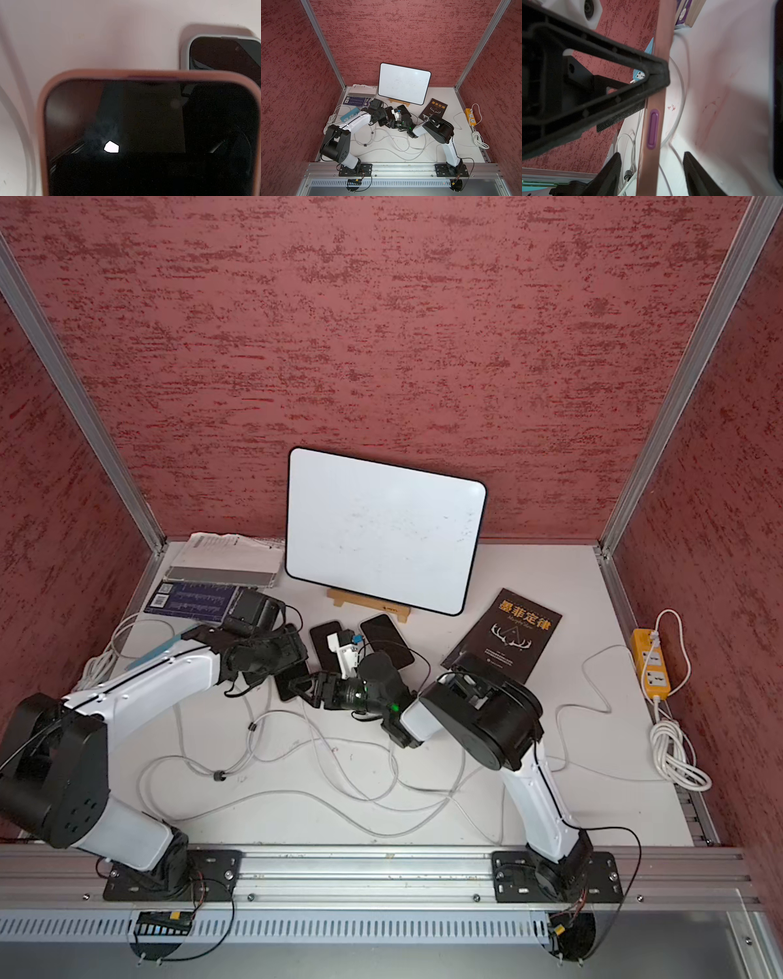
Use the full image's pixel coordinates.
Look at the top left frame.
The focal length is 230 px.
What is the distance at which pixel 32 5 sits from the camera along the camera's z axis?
0.153 meters

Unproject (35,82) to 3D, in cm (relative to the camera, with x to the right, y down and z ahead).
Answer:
(-5.8, -0.8, 15.1)

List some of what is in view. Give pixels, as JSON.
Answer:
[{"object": "charging cable", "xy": [29, 156]}, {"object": "phone", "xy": [150, 193]}]

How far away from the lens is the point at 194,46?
0.173 meters

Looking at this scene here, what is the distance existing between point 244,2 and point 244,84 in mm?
156

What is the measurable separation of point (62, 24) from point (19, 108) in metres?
0.056

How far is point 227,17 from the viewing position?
193 millimetres

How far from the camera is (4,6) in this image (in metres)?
0.150

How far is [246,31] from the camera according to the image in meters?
0.198

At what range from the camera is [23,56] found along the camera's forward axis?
15.0cm

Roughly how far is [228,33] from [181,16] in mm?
45

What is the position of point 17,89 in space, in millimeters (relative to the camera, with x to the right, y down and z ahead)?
(-68, -4, 149)

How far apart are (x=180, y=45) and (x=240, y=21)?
2.41 inches

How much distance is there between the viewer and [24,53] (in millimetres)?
150

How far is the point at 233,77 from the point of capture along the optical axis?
0.073m
